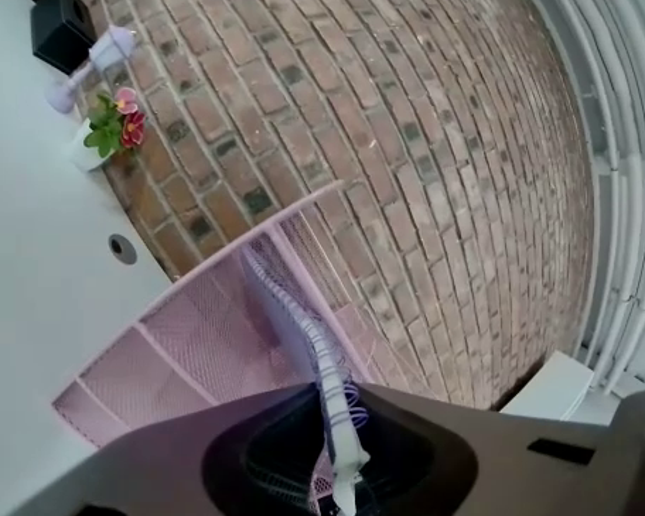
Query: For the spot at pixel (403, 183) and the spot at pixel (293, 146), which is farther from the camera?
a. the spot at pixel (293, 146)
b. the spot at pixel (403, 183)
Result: b
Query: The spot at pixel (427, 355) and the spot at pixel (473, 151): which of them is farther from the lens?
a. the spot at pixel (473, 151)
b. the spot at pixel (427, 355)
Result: b
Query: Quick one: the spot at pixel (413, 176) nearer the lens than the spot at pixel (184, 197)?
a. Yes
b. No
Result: b
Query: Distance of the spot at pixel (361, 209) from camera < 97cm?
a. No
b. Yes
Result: b
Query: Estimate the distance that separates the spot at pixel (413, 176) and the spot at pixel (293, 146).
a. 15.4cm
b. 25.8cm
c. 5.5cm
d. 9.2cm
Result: b
